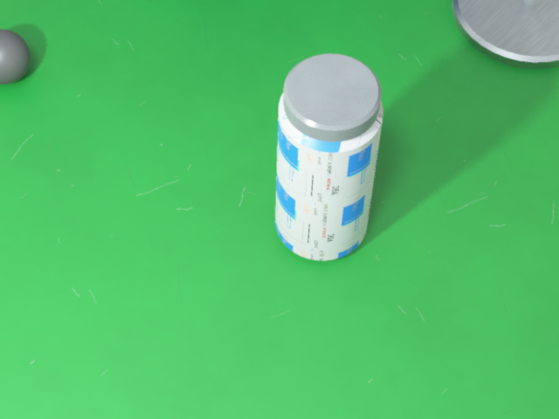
How far from the camera would you say the spot at pixel <431, 32> is? A rough figure will do.
approx. 38 in

For this image, determine the depth of the jar at <327, 154>. A rough figure will do.
approx. 29 in

what's the real distance the jar at <327, 154> to the spot at pixel <333, 72>
A rough figure will do.
approx. 2 in

How far off is the spot at pixel <333, 72> from whoever took this picture? A rough figure will do.
approx. 29 in

Estimate how far from the lens the spot at pixel <152, 271> is. A rough figure will do.
approx. 33 in

What's the straight distance from the spot at pixel <477, 116> over to the spot at pixel <431, 32>? A rough figure will do.
approx. 3 in

So is the spot at pixel <29, 27> further from the camera than 30 in, would you say? Reply YES or NO.
YES

